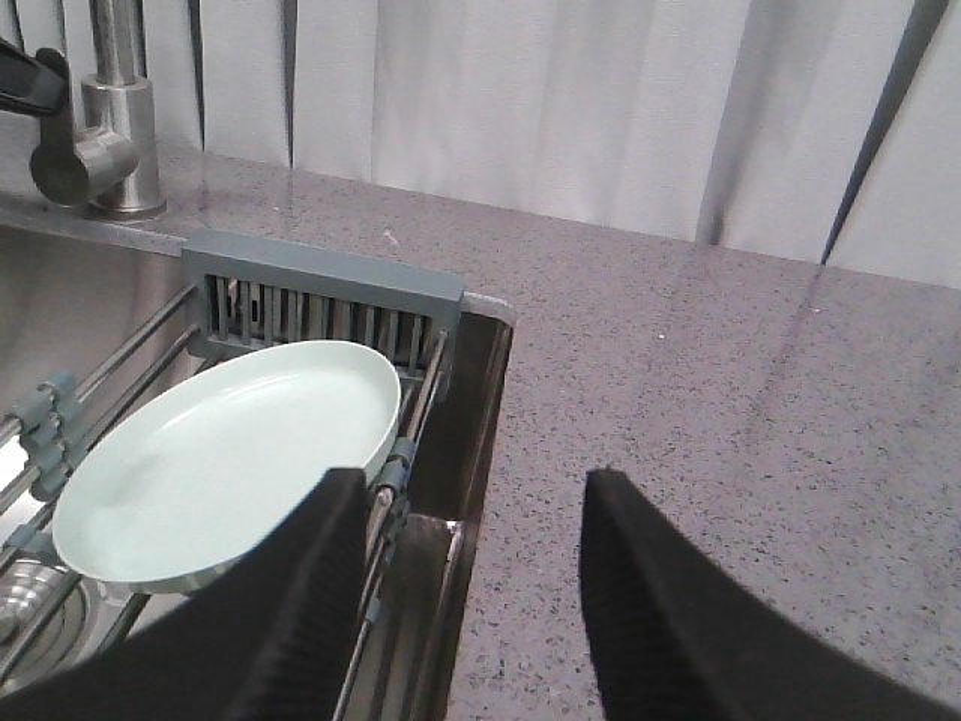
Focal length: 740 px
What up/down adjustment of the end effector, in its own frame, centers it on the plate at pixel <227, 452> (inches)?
down by 5.6in

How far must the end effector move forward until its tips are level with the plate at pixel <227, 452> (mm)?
268mm

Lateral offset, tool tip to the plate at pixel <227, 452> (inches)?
left by 5.5in

